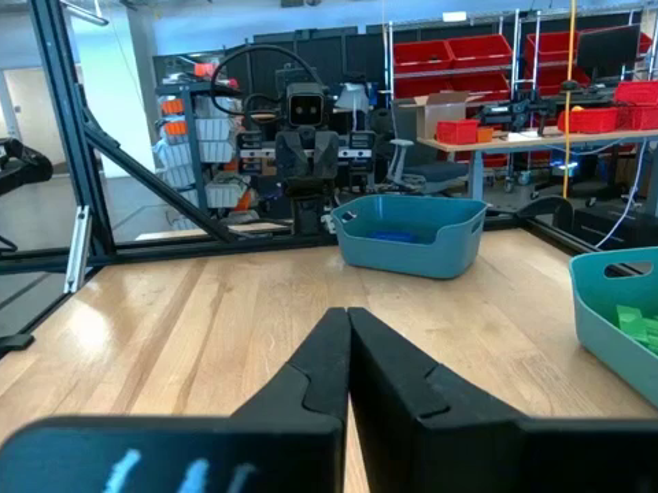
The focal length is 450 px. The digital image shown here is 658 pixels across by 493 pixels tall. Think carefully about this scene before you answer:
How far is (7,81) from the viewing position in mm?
4203

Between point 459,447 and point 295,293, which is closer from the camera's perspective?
point 459,447

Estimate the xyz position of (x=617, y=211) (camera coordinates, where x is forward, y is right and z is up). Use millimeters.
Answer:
(3043, 1908, 232)

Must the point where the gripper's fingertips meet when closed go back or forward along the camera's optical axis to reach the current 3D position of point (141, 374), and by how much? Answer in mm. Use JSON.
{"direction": "forward", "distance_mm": 307}

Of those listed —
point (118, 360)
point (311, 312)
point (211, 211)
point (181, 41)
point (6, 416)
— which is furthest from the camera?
point (181, 41)

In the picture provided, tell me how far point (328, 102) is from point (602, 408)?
1.449 ft

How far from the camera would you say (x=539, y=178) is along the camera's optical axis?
455.0 cm

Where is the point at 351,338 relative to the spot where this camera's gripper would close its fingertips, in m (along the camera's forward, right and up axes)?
(-0.023, 0.000, 0.001)

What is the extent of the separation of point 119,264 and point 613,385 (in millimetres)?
696

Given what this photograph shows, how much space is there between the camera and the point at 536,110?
2706 millimetres

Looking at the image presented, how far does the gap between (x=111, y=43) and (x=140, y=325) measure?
465.9cm

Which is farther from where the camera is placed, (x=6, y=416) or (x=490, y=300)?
(x=490, y=300)

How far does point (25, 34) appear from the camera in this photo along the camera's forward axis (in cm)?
415.3

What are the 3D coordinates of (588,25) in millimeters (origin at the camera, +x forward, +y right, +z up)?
(3944, 2235, 1913)

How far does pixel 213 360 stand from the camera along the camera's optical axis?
17.09 inches

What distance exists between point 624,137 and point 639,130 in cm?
14.6

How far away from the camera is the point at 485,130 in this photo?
8.373 feet

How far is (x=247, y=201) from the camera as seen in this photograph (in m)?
3.367

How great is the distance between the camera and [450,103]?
2.874 metres

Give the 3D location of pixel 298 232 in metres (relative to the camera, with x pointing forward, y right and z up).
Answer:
(0.761, -0.054, 0.025)

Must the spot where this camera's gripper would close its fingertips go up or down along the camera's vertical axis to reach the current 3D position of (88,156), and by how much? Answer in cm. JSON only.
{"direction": "up", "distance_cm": 16.2}

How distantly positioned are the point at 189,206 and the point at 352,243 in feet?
0.959

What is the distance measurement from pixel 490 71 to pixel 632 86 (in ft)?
4.722

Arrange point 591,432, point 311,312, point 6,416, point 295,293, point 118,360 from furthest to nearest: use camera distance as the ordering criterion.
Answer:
point 295,293, point 311,312, point 118,360, point 6,416, point 591,432

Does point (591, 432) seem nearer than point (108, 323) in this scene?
Yes

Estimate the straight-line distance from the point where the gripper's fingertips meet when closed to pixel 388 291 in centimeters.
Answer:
46.1

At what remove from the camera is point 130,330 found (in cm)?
50.4
